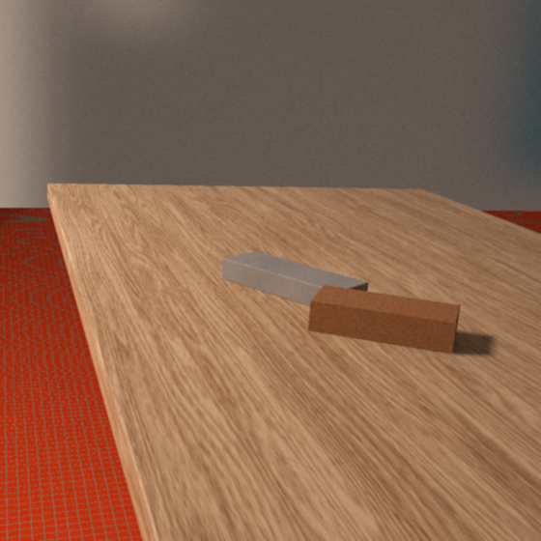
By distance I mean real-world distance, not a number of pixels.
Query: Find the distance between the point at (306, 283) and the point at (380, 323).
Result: 12.4 cm.
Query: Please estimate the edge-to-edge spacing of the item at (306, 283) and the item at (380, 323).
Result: 0.4 cm.
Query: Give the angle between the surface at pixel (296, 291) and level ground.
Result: 90 degrees.
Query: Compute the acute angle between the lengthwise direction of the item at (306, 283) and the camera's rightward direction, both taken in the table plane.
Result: 40 degrees.
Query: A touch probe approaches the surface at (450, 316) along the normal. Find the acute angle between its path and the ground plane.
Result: 89 degrees.
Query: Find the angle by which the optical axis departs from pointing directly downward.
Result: 75 degrees.
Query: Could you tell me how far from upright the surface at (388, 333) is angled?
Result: 0 degrees.
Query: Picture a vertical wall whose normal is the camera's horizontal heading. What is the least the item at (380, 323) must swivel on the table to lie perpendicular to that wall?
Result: 75 degrees.
